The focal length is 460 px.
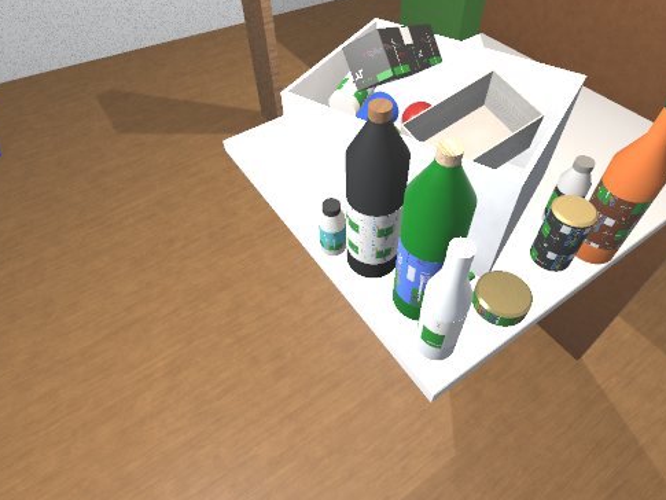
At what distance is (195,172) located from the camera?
2252mm

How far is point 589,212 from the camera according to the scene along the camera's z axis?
68.9 centimetres

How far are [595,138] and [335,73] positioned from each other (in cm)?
58.0

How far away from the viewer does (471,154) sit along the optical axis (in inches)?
30.91

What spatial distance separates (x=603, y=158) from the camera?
3.071 feet

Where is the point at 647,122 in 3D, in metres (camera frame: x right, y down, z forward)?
(0.690, -0.279, 1.001)

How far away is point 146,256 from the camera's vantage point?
1.942 m

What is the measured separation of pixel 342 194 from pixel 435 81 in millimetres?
305

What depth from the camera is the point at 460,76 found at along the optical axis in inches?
33.81

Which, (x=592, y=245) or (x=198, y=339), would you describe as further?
(x=198, y=339)

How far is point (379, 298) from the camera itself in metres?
0.751

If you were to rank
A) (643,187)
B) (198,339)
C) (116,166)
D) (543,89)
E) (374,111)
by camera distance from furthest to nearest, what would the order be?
(116,166) > (198,339) > (543,89) > (643,187) > (374,111)

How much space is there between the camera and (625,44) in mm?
969

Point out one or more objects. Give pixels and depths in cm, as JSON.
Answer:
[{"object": "can", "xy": [563, 232], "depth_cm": 69.6}, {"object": "box", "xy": [392, 55], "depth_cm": 68.2}, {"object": "bottle", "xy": [446, 302], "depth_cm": 56.8}]

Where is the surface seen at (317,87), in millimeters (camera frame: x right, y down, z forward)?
(-28, -290, 808)

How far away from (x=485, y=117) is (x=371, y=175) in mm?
340

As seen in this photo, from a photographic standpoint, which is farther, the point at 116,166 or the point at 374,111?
the point at 116,166

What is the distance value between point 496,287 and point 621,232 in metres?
0.211
